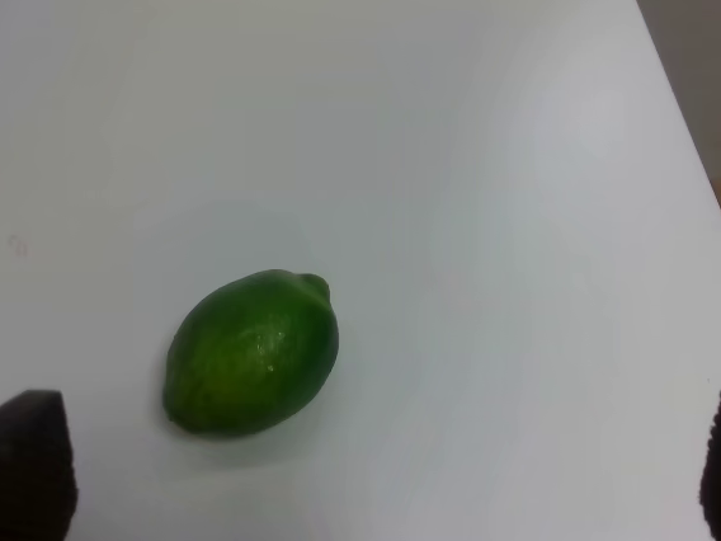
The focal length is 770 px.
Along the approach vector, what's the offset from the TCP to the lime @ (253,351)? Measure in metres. 0.195 m.
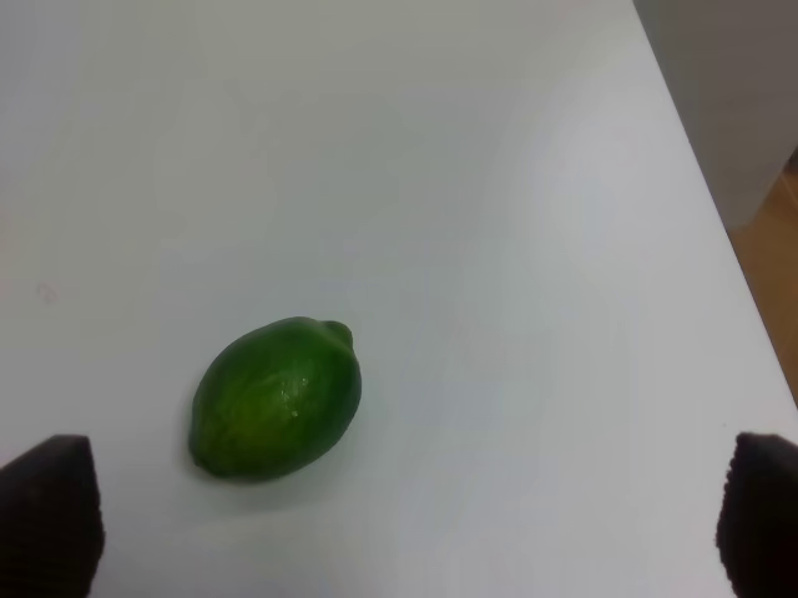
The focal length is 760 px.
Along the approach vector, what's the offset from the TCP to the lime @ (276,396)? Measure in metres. 0.195 m.
